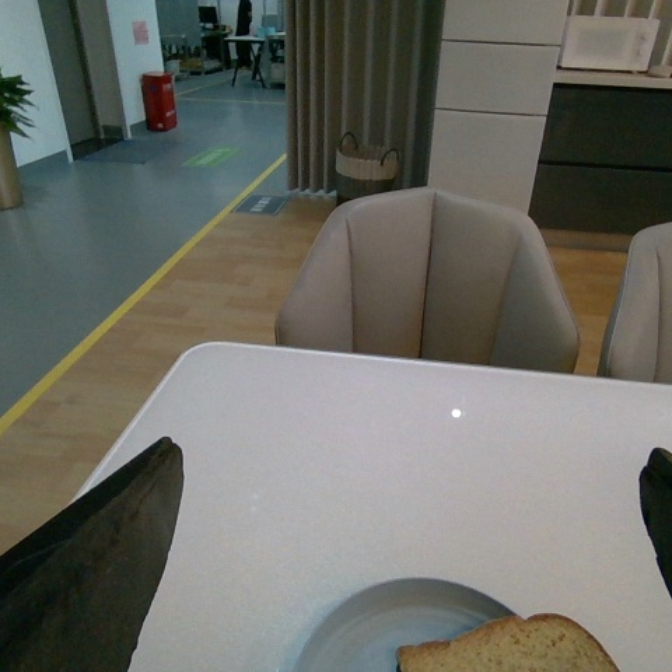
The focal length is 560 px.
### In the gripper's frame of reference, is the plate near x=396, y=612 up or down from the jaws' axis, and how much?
0.334 m down

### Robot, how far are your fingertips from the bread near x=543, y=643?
0.360 m

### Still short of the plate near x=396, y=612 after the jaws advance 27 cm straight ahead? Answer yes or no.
no

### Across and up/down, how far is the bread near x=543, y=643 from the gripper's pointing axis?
0.121 m right; 0.303 m down

